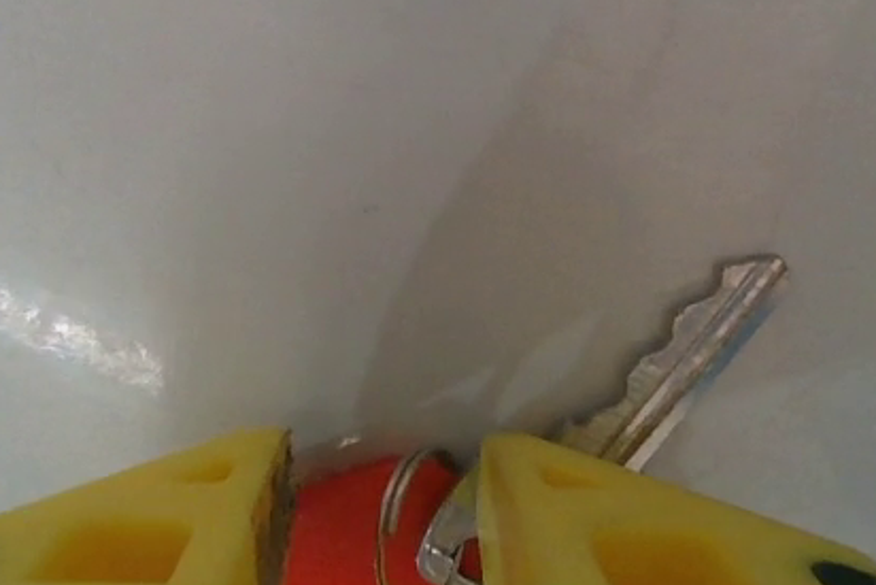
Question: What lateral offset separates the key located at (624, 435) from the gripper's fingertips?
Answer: right: 0.027 metres

